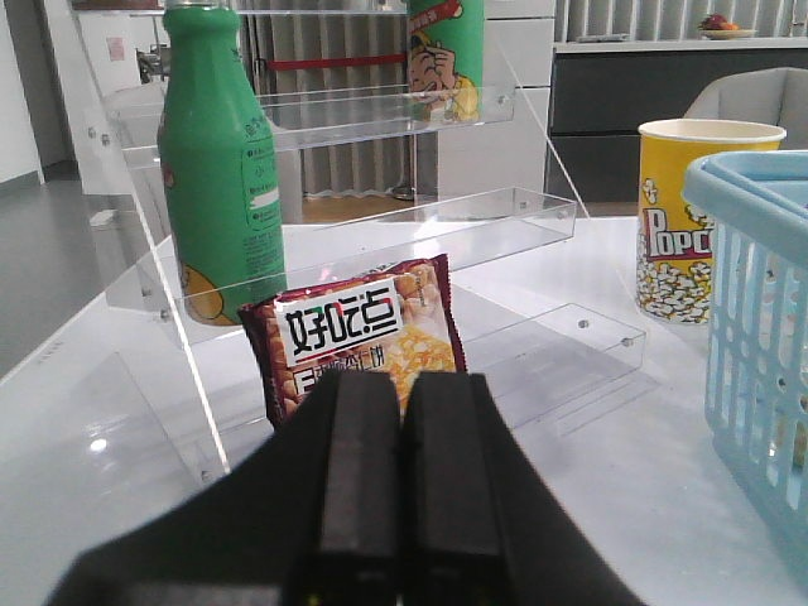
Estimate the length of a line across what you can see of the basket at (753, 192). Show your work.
True size ≈ 21.0 cm
Edges: (745, 152), (745, 490)
Size in the image = 490 - 152 = 338 px
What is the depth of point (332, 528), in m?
0.072
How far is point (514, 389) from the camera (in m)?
0.495
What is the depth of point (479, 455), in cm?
8.7
